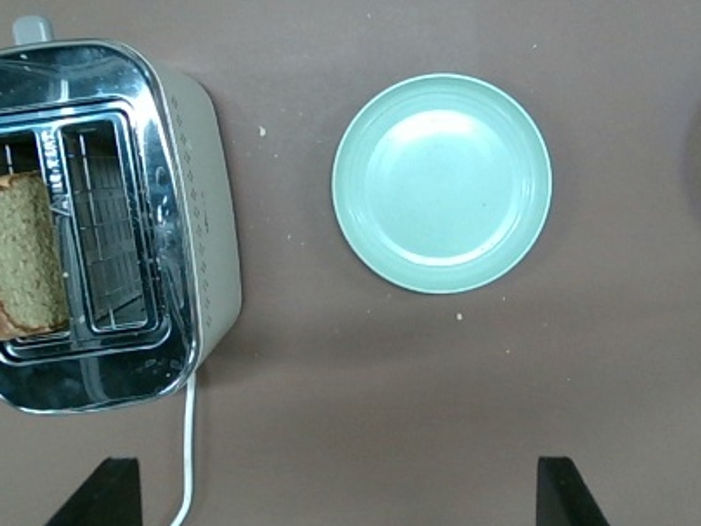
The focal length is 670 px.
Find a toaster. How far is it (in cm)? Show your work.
Pixel: (118, 131)
Edge pixels: (61, 41), (122, 405)
Size in pixels = sqrt((122 - 61)^2 + (405 - 41)^2) = 369 px
True size: about 24.4 cm
Distance = focal length * true size / size in pixels = 670 * 24.4 / 369 = 44.3 cm
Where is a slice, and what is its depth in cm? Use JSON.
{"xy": [6, 245], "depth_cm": 41.7}
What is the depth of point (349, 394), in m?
0.644
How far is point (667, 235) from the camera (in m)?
0.640
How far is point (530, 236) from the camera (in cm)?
61.6
